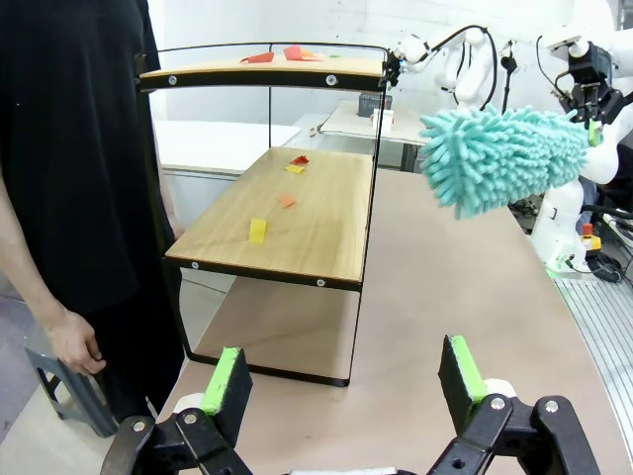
Ranking point 591,352 and point 107,101 by depth, the farther comes out as point 591,352.
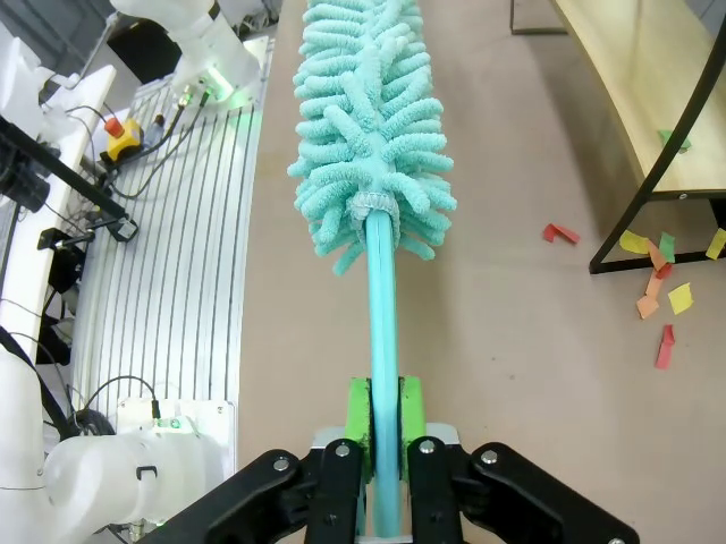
Ranking point 568,261 and point 311,134 by depth, the farther comes out as point 568,261.
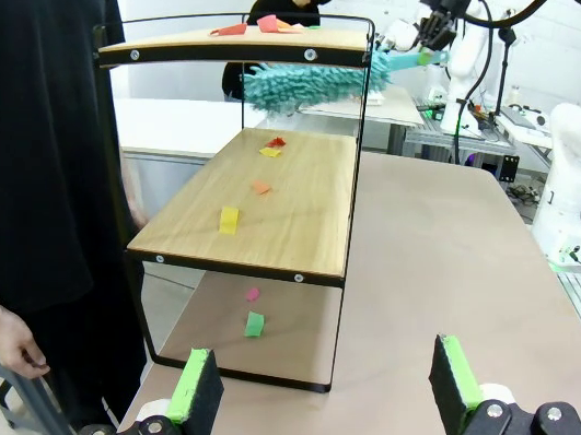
Ranking point 418,196 and point 55,165 by depth, the farther comes out as point 418,196.
